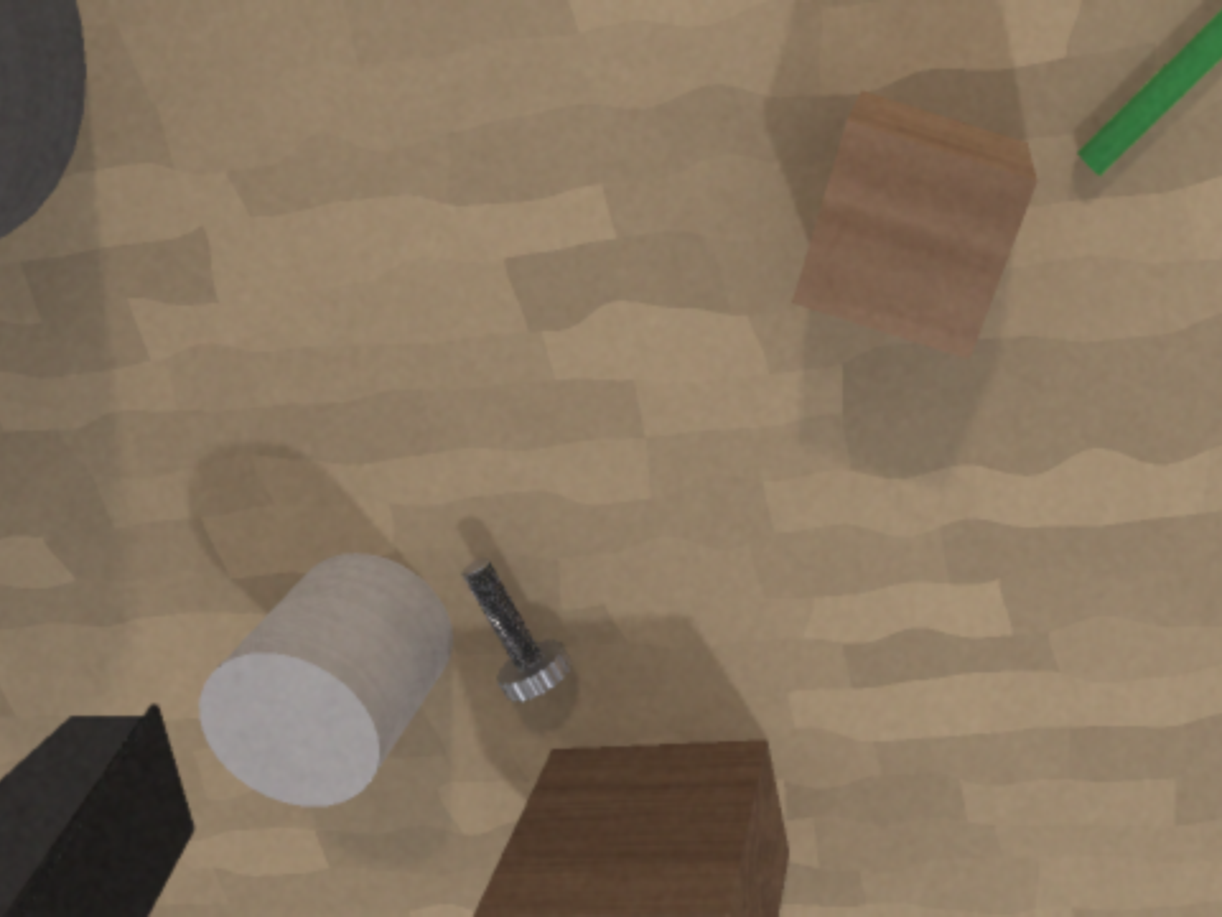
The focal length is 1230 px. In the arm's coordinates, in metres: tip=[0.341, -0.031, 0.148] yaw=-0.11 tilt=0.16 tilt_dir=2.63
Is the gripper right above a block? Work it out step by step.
Block: at (647, 836)
Spot straight below the gripper: (859, 311)
Error right in the image ≈ -0.034 m
Error up in the image ≈ -0.095 m
Image right, in the arm's axes = (cos(yaw), sin(yaw)) = (cos(-0.11), sin(-0.11)) = (0.994, -0.110)
Image up, in the arm's axes = (-sin(yaw), cos(yaw)) = (0.110, 0.994)
Move = error right * image right + error up * image up = -0.034 * (0.994, -0.110) + (-0.095) * (0.110, 0.994) = (-0.044, -0.091) m
Target = tip + move = (0.341, -0.031) + (-0.044, -0.091) = (0.297, -0.122) m
Distance to move = sqrt((-0.044)^2 + (-0.091)^2) = 0.101 m
Lined up (within 0.02 m)? 0.101 >= 0.02, so no
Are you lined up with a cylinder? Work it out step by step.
Cylinder: at (327, 681)
Spot straight below the gripper: (859, 311)
Error right in the image ≈ -0.088 m
Error up in the image ≈ -0.060 m
Image right, in the arm's axes = (cos(yaw), sin(yaw)) = (cos(-0.11), sin(-0.11)) = (0.994, -0.110)
Image up, in the arm's axes = (-sin(yaw), cos(yaw)) = (0.110, 0.994)
Move = error right * image right + error up * image up = -0.088 * (0.994, -0.110) + (-0.060) * (0.110, 0.994) = (-0.094, -0.050) m
Target = tip + move = (0.341, -0.031) + (-0.094, -0.050) = (0.247, -0.081) m
Distance to move = sqrt((-0.094)^2 + (-0.050)^2) = 0.106 m
Lined up (within 0.02 m)? 0.106 >= 0.02, so no
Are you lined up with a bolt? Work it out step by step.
Bolt: at (528, 653)
Spot straight below the gripper: (859, 311)
Error right in the image ≈ -0.061 m
Error up in the image ≈ -0.069 m
Image right, in the arm's axes = (cos(yaw), sin(yaw)) = (cos(-0.11), sin(-0.11)) = (0.994, -0.110)
Image up, in the arm's axes = (-sin(yaw), cos(yaw)) = (0.110, 0.994)
Move = error right * image right + error up * image up = -0.061 * (0.994, -0.110) + (-0.069) * (0.110, 0.994) = (-0.068, -0.062) m
Target = tip + move = (0.341, -0.031) + (-0.068, -0.062) = (0.273, -0.093) m
Distance to move = sqrt((-0.068)^2 + (-0.062)^2) = 0.092 m
Lined up (within 0.02 m)? 0.092 >= 0.02, so no
